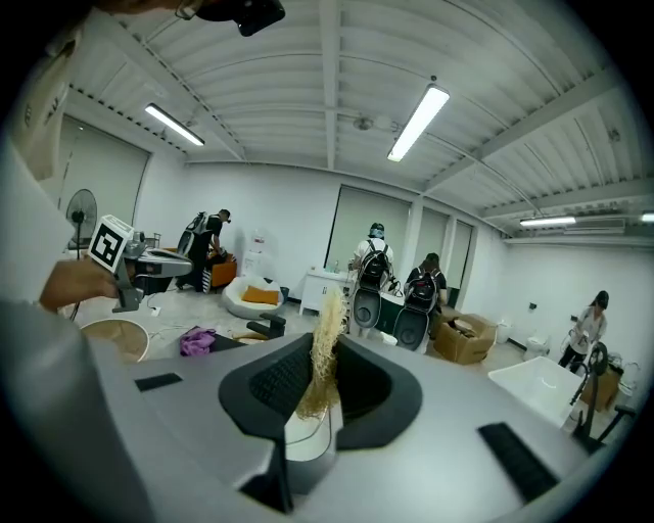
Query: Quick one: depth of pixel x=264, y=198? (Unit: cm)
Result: 287.2
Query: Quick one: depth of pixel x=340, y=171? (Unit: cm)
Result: 268.9
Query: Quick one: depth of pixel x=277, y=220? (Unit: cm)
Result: 290.3
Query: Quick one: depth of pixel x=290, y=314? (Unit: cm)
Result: 247.9
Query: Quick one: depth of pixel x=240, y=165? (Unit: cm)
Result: 280.7
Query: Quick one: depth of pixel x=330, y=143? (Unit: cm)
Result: 191.8
